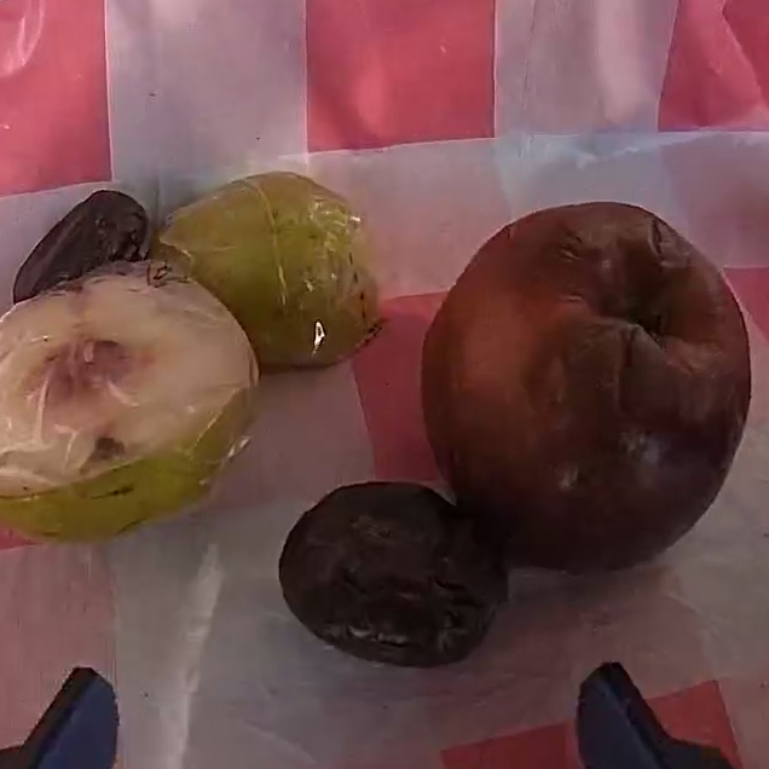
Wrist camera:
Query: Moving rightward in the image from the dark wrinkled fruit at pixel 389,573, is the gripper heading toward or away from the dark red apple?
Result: toward
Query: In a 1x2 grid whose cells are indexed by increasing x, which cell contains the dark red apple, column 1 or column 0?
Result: column 1
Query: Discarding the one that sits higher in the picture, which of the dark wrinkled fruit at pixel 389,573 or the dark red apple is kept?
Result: the dark wrinkled fruit
